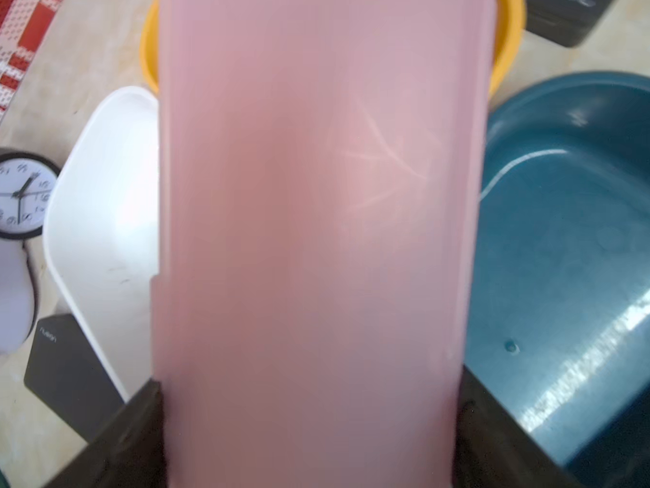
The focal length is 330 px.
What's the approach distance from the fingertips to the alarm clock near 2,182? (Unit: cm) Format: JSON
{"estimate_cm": 22.6}

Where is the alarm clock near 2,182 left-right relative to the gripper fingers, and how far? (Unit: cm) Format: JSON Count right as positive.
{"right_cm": -29.8}

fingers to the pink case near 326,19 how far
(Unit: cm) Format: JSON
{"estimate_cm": 9.0}

